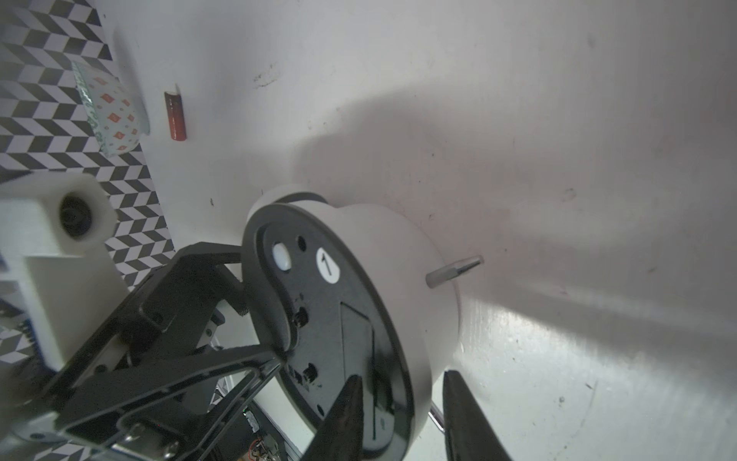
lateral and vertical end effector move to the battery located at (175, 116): left: 24.4 centimetres, up: 7.6 centimetres
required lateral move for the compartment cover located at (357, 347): left
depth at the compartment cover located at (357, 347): 9.5 centimetres
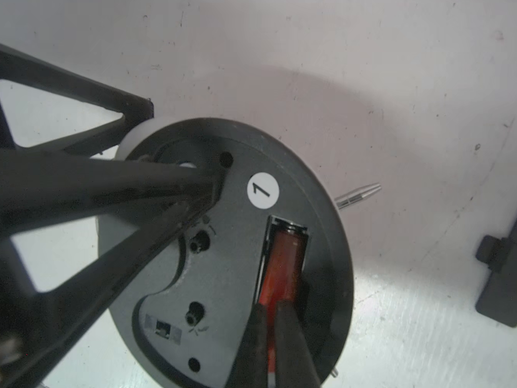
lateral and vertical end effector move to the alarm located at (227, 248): left: 1.1 centimetres, up: 1.6 centimetres
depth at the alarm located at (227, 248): 10.3 centimetres
